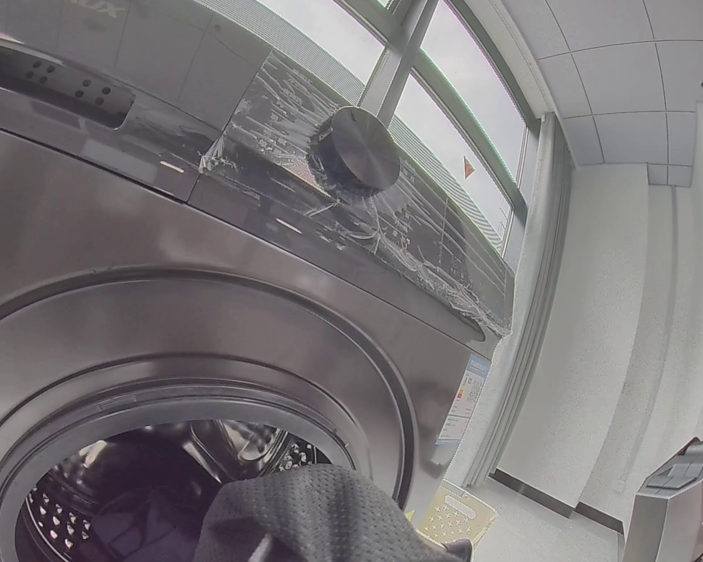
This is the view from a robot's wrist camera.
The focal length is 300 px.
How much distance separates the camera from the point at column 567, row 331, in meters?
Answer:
Roughly 1.979m.
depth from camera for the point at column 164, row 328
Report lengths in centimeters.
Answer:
It's roughly 13.9cm from the lens.
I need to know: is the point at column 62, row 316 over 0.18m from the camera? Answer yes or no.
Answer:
No
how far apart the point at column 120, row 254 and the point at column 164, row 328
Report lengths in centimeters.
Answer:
About 4.6cm apart.
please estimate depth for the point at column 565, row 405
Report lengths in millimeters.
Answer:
About 1783mm from the camera.
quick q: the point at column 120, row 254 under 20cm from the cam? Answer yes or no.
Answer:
Yes
